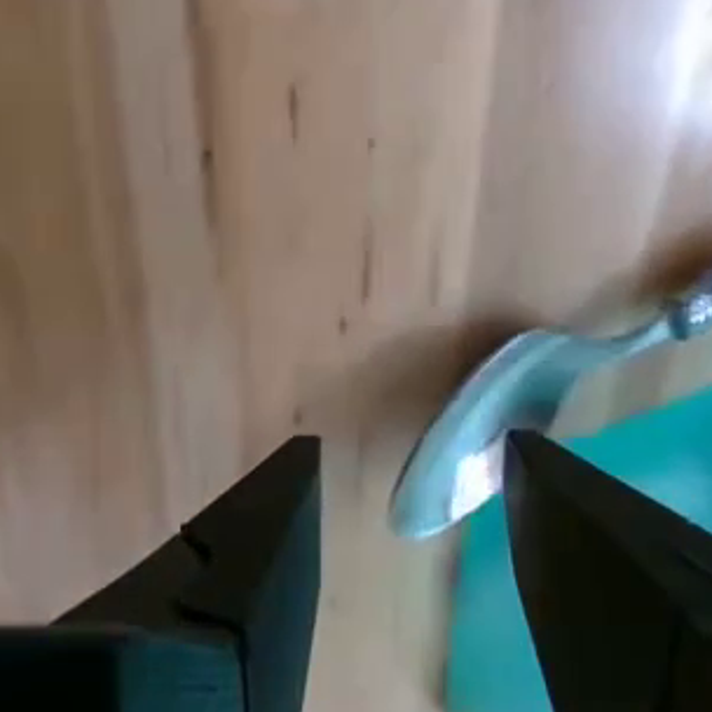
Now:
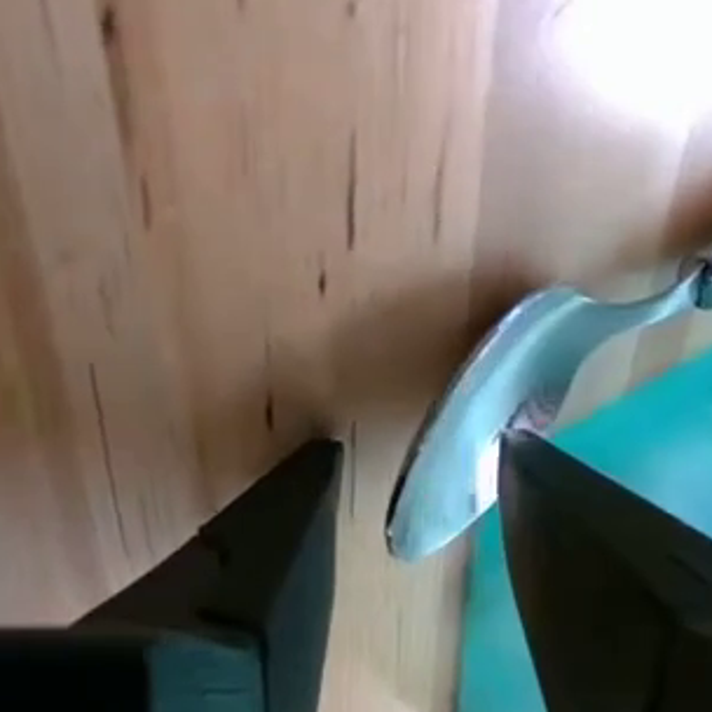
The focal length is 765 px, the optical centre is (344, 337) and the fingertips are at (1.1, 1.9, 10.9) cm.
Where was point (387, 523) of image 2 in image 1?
[389, 508]
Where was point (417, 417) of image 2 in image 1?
[418, 427]
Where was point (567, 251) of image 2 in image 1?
[550, 299]
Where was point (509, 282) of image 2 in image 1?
[498, 324]
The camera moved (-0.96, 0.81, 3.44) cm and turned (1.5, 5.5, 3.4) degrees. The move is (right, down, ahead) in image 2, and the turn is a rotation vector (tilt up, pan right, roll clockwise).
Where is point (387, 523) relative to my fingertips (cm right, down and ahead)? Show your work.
Match in image 1: (389, 508)
Lens distortion: small
With the camera's turn undone = (389, 508) rotated by (-1.5, -5.5, -3.4) degrees = (326, 528)
Shift in x = 326 - 387 = -61 px
Pixels from centre = 326 - 344 = -18 px
Depth = (focal length * move right - pixels from centre * move ahead) / shift = (765 * (-0.96) - (-18) * 3.44) / (-61) = (-734.4 - (-61.92)) / (-61) = -672.48 / (-61) = 11.0 cm
Right of the camera = (x - centre x) * depth / focal length = (387 - 344) * 11.0 / 765 = 0.6 cm
Down from the camera = (y - centre y) * depth / focal length = (523 - 337) * 11.0 / 765 = 2.7 cm
From the fingertips = (right, down, depth) - fingertips = (0.6, 2.7, 11.0) - (1.1, 1.9, 10.9) = (-0.5, 0.8, 0.1) cm
Between the fingers? yes
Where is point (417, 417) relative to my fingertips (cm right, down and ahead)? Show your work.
Match in image 1: (418, 427)
Lens distortion: small
With the camera's turn undone = (418, 427) rotated by (-1.5, -5.5, -3.4) degrees = (350, 445)
Shift in x = 350 - 417 = -67 px
Pixels from centre = 350 - 344 = 6 px
Depth = (focal length * move right - pixels from centre * move ahead) / shift = (765 * (-0.96) - 6 * 3.44) / (-67) = (-734.4 - 20.64) / (-67) = -755.04 / (-67) = 11.3 cm
Right of the camera = (x - centre x) * depth / focal length = (417 - 344) * 11.3 / 765 = 1.1 cm
Down from the camera = (y - centre y) * depth / focal length = (417 - 337) * 11.3 / 765 = 1.2 cm
From the fingertips = (right, down, depth) - fingertips = (1.1, 1.2, 11.3) - (1.1, 1.9, 10.9) = (0.0, -0.7, 0.4) cm
Between the fingers? maybe
